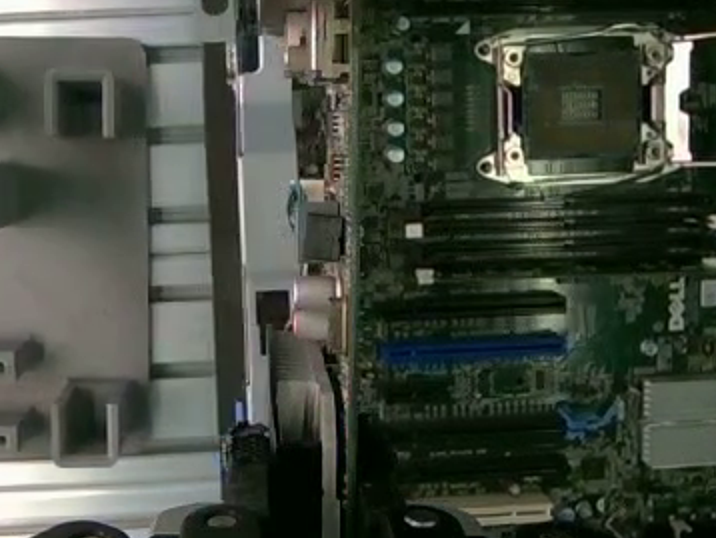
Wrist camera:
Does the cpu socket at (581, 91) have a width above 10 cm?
Nope.
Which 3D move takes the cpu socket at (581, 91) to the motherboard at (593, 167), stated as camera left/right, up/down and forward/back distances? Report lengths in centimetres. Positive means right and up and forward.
(+0.7, -3.6, +0.4)
